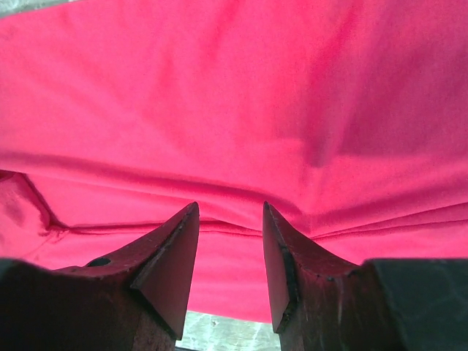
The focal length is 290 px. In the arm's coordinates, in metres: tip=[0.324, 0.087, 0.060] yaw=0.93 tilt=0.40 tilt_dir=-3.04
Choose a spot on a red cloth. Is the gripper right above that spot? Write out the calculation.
Red cloth: at (241, 95)
Spot straight below the gripper: (252, 163)
Offset right in the picture ≈ -0.007 m
Offset up in the picture ≈ 0.045 m
Picture right, in the arm's axes = (cos(yaw), sin(yaw)) = (cos(0.93), sin(0.93)) = (0.598, 0.802)
Picture up, in the arm's axes = (-sin(yaw), cos(yaw)) = (-0.802, 0.598)
Move = offset right · picture right + offset up · picture up = -0.007 · (0.598, 0.802) + 0.045 · (-0.802, 0.598) = (-0.040, 0.021) m
Goal = tip + move = (0.324, 0.087) + (-0.040, 0.021) = (0.284, 0.108) m
Distance to move = √((-0.040)² + 0.021²) = 0.045 m
Lined up (within 0.02 m)? 0.045 ≥ 0.02, so no
